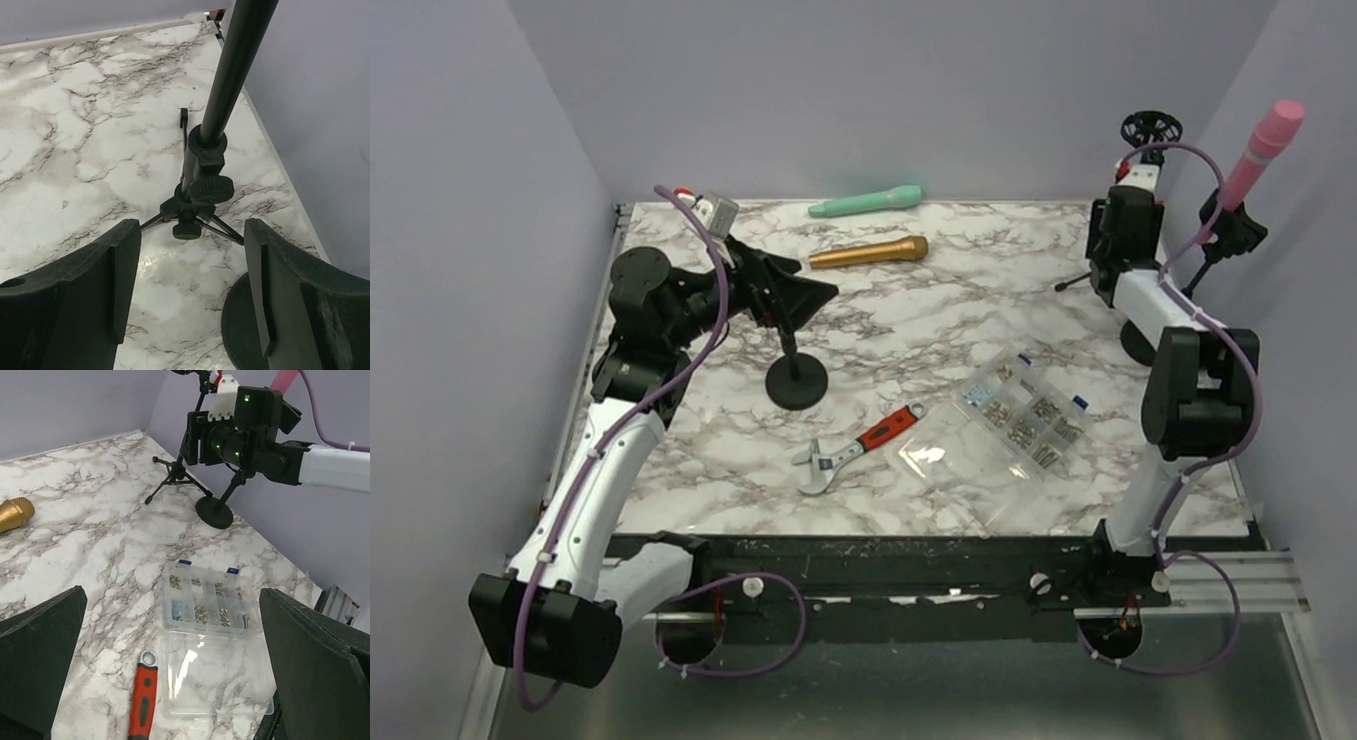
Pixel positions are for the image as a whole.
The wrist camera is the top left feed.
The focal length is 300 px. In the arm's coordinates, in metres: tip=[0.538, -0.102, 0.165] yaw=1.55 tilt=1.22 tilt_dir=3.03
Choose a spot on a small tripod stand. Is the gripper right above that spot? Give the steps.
Small tripod stand: at (208, 166)
Spot straight below the gripper: (162, 257)
Error right in the image ≈ 0.004 m
Error up in the image ≈ 0.025 m
Image right, in the arm's axes = (cos(yaw), sin(yaw)) = (cos(1.55), sin(1.55)) = (0.021, 1.000)
Image up, in the arm's axes = (-sin(yaw), cos(yaw)) = (-1.000, 0.021)
Move = error right × image right + error up × image up = 0.004 × (0.021, 1.000) + 0.025 × (-1.000, 0.021) = (-0.025, 0.005) m
New position = tip + move = (0.538, -0.102) + (-0.025, 0.005) = (0.513, -0.097) m
Length of the move = √((-0.025)² + 0.005²) = 0.025 m
Lined up (within 0.02 m)? 0.025 ≥ 0.02, so no
